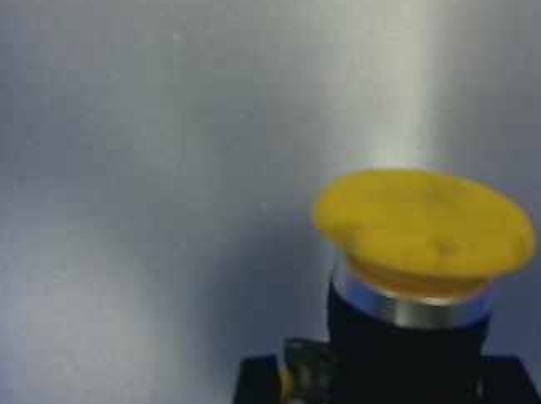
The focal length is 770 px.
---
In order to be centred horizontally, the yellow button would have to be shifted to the left.
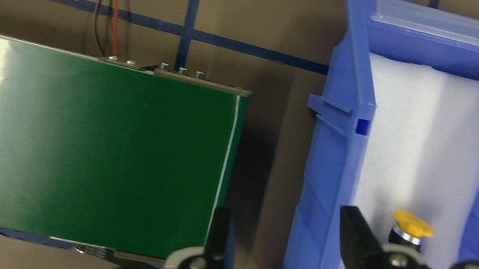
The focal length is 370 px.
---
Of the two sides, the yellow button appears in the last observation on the right.
